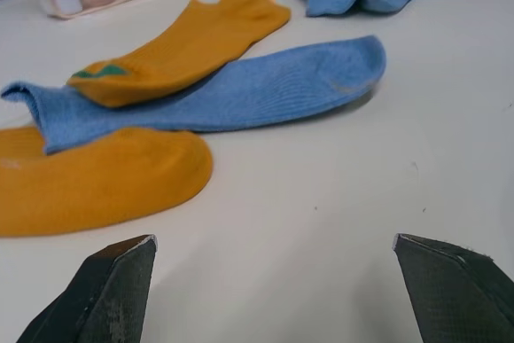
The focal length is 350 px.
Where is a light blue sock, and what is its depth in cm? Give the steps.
Position in the image: (301, 81)
Edges: (33, 118), (383, 72)
Size in pixels = √((383 − 33)² + (118 − 72)²) = 353 px
Real size ≈ 19.3 cm
Distance = focal length × real size / size in pixels = 350 × 19.3 / 353 = 19.1 cm
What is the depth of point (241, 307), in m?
0.119
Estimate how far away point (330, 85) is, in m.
0.200
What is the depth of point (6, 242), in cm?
14.6
